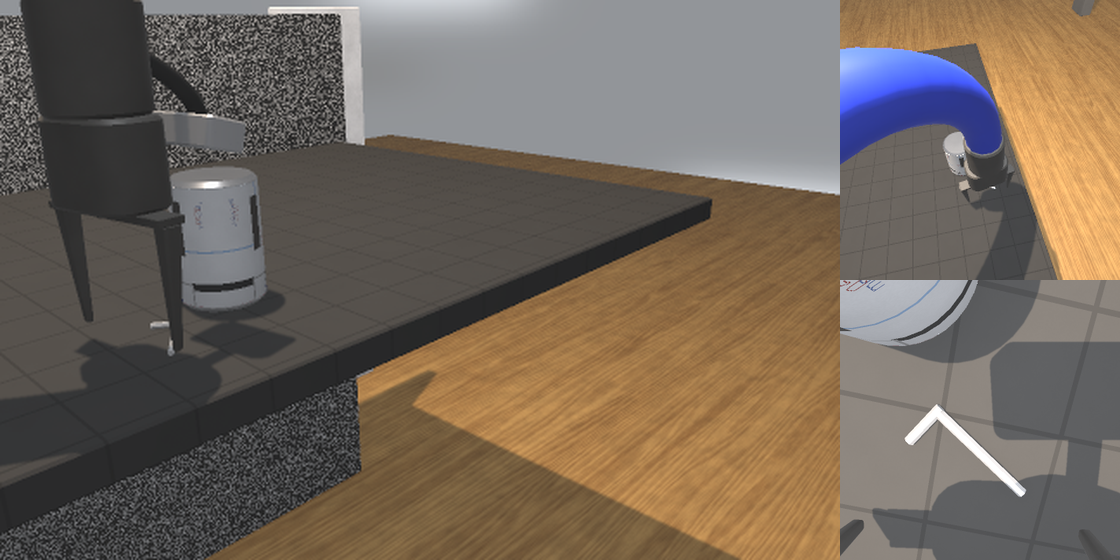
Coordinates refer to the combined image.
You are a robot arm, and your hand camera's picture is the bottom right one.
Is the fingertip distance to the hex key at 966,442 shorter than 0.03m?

no

